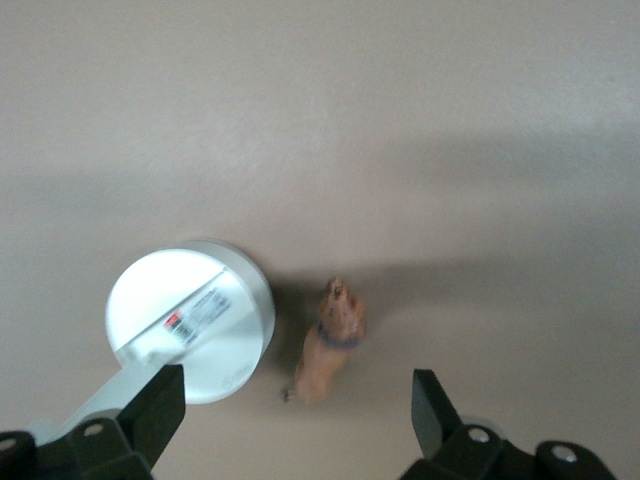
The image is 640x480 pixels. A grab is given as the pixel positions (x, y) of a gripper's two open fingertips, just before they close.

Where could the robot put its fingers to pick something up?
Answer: [[293, 333], [362, 360]]

